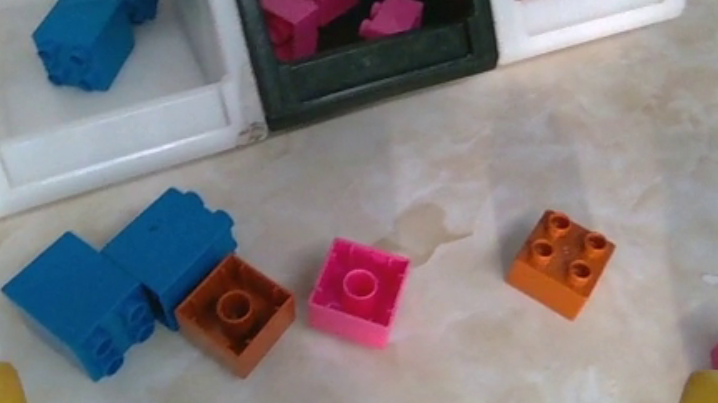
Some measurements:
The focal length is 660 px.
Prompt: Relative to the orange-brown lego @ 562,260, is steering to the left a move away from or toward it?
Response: Away from

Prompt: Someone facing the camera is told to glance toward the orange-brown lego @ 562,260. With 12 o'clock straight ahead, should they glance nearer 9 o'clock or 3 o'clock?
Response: 9 o'clock

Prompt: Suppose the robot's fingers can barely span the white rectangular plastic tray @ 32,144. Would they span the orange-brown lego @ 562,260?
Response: Yes

